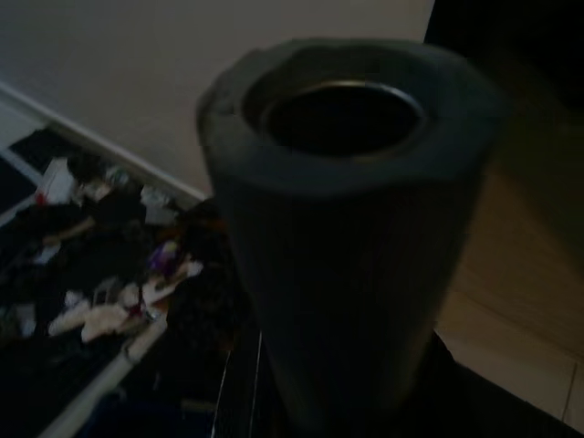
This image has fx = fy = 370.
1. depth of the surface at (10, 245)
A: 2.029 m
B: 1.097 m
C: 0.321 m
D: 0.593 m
D: 0.593 m
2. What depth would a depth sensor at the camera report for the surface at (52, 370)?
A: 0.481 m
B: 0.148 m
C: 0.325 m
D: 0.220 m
A: 0.481 m
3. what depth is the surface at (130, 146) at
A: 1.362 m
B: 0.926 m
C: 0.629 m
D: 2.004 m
C: 0.629 m
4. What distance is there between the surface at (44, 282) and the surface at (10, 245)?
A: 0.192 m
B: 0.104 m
B: 0.104 m
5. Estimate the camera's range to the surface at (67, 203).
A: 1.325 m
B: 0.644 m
B: 0.644 m
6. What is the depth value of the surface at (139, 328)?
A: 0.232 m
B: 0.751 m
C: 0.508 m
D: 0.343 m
C: 0.508 m
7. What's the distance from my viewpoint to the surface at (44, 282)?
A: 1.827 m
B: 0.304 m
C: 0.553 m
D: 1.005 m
C: 0.553 m
